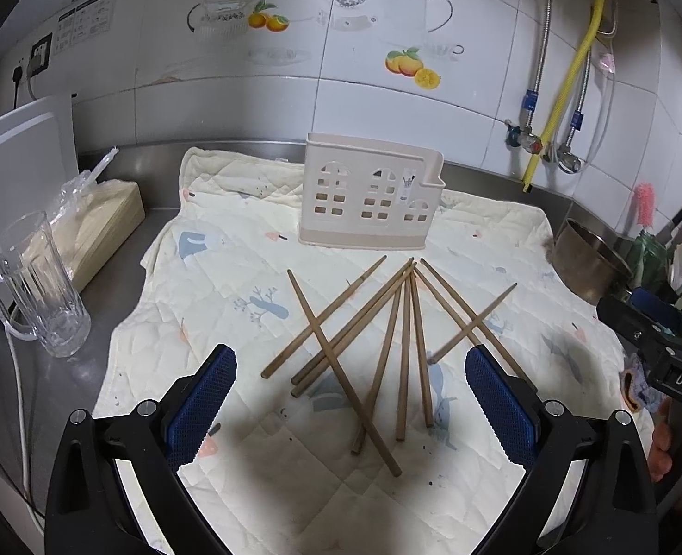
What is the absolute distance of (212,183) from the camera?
1.328 ft

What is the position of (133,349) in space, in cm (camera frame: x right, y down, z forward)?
(-19.3, 6.8, 20.7)

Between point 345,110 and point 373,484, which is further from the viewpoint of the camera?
point 345,110

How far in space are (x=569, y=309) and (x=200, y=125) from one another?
0.69 meters

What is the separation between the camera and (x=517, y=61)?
338mm

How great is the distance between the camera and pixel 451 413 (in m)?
0.22

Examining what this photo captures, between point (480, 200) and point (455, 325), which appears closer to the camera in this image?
point (455, 325)

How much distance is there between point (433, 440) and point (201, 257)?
324 millimetres

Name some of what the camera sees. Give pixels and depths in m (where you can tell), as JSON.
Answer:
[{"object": "glass mug", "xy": [42, 286]}, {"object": "bagged box", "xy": [96, 226]}, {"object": "white board", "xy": [22, 171]}, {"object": "cream quilted cloth", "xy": [237, 264], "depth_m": 0.334}, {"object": "empty beige utensil holder", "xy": [369, 196], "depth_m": 0.351}, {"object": "steel pot", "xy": [588, 259], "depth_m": 0.348}]

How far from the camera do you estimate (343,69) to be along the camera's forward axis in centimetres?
35.9

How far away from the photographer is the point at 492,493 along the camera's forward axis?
0.15 metres

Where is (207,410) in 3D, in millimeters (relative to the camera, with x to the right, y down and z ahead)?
(-45, 45, 82)

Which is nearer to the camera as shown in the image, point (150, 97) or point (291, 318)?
point (291, 318)

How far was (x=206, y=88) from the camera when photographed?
34.8 cm

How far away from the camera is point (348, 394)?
22.5 cm

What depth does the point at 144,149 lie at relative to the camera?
0.37 meters

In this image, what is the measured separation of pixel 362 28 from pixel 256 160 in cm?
27.5

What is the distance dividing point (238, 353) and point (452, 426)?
19.8 centimetres
